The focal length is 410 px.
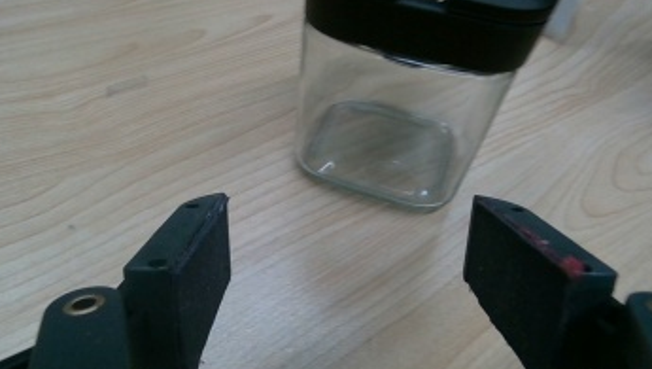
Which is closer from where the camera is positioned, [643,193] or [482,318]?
[482,318]

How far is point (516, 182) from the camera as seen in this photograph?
0.193m

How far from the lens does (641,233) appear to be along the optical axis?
180mm

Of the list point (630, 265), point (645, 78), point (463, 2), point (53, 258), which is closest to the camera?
point (463, 2)

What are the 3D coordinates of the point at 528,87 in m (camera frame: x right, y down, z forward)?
(0.122, -0.058, 0.255)

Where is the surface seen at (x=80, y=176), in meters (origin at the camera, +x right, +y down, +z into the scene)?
(-0.102, -0.003, 0.166)

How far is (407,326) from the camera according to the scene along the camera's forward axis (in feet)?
0.450

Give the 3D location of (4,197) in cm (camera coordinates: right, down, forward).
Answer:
(-12.6, 0.5, 15.4)

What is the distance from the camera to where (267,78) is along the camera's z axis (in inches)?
9.09

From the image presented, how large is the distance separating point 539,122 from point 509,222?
171 millimetres

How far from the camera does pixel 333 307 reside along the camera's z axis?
0.456 ft

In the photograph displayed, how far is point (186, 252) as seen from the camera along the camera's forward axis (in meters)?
0.072

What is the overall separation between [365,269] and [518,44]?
0.288 feet

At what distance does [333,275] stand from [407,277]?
27 millimetres

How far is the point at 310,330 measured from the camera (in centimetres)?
13.2

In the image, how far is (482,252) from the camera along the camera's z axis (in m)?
0.093

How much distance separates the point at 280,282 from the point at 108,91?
0.141m

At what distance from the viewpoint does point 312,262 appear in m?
0.151

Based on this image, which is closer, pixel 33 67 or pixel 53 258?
pixel 53 258

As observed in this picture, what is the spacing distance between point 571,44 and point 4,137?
1.155ft

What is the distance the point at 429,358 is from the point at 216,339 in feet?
0.225

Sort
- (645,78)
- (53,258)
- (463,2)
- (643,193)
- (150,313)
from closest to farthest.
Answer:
(150,313) → (463,2) → (53,258) → (643,193) → (645,78)
